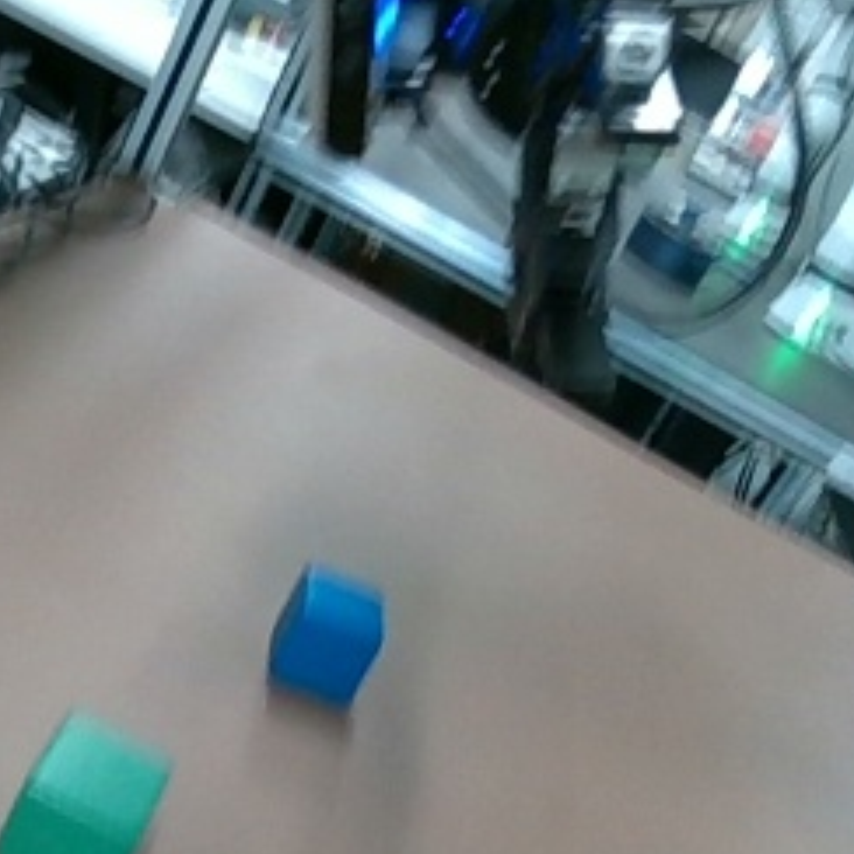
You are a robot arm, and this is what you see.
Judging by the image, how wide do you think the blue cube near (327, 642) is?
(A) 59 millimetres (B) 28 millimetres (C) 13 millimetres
(A) 59 millimetres
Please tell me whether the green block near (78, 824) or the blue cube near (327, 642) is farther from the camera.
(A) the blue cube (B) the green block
(A) the blue cube
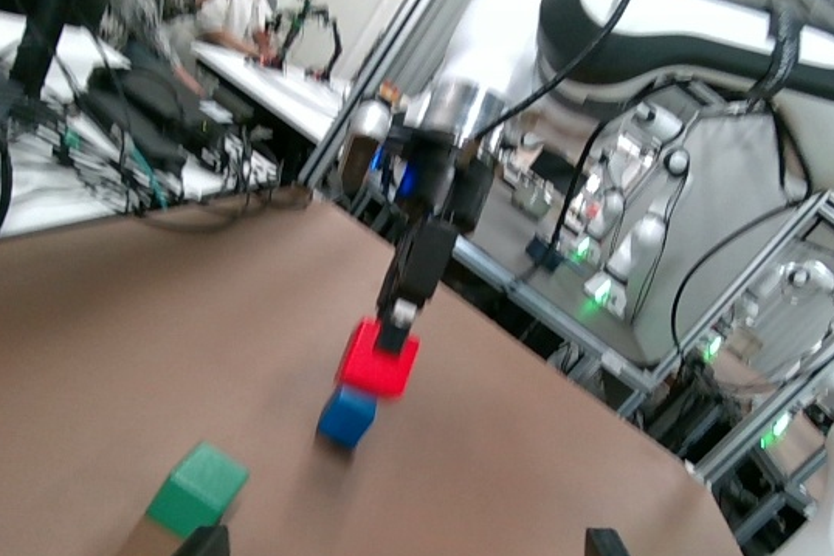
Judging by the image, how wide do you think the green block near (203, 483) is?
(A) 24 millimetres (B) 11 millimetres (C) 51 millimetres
(C) 51 millimetres
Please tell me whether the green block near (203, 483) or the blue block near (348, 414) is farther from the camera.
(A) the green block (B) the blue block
(B) the blue block
